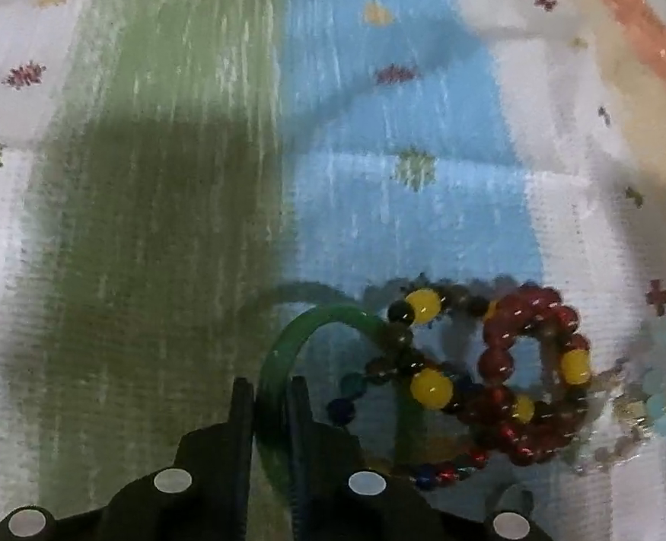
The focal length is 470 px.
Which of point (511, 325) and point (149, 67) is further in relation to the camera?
point (149, 67)

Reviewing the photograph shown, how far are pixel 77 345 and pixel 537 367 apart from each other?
181mm

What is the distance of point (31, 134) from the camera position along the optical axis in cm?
16.9

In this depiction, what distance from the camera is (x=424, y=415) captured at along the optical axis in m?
0.166

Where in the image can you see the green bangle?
(298, 330)

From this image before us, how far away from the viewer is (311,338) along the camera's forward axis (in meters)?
0.167

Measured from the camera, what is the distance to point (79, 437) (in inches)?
5.25

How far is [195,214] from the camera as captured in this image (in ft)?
0.572

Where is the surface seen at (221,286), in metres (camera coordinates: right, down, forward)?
(-0.040, 0.006, 0.166)

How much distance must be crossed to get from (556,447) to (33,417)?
0.197m

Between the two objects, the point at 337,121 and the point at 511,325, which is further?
the point at 337,121

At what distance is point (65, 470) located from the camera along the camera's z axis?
0.128 metres

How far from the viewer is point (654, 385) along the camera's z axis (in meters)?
0.190

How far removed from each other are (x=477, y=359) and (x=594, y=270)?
0.274ft

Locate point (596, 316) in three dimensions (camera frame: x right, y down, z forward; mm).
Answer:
(125, 21, 195)

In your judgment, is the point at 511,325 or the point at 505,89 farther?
the point at 505,89

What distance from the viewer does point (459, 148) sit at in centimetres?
21.1

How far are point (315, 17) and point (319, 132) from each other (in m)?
0.083
